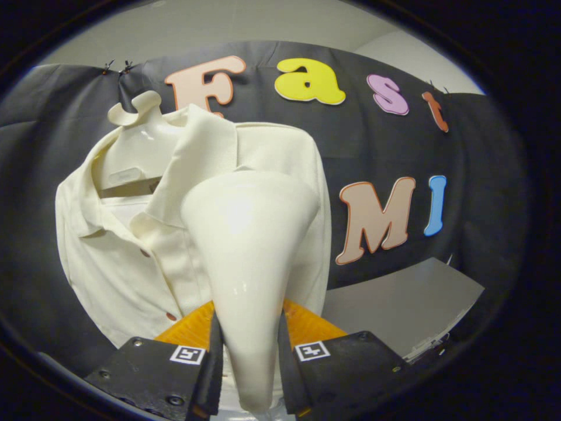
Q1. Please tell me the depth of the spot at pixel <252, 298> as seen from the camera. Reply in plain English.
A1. It's 9 centimeters away.

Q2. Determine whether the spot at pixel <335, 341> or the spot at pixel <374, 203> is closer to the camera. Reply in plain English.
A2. The spot at pixel <335, 341> is nearer.

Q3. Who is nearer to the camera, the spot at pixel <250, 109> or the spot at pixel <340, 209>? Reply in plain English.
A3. The spot at pixel <250, 109> is nearer.

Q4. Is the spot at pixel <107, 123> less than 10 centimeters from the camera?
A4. No

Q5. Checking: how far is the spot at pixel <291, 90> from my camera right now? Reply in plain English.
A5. That's 44 centimeters.

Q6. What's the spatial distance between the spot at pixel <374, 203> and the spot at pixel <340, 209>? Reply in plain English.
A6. Straight line: 13 centimeters.

